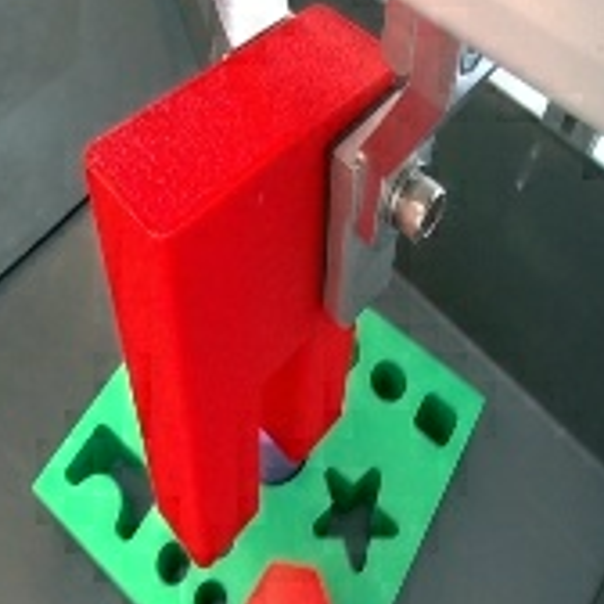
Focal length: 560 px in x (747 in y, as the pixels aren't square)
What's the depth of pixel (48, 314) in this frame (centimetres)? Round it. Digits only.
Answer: 48
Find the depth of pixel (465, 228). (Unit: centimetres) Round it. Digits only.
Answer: 46
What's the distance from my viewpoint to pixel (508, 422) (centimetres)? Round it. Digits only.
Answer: 46
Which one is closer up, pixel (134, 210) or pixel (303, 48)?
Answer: pixel (134, 210)
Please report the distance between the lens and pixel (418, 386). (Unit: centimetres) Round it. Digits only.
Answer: 41
